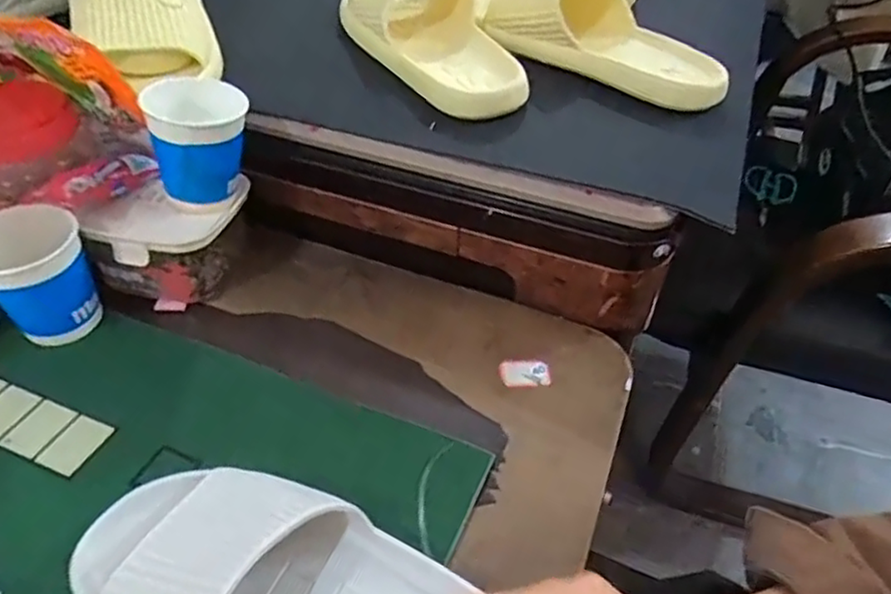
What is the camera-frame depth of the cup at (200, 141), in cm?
50.5
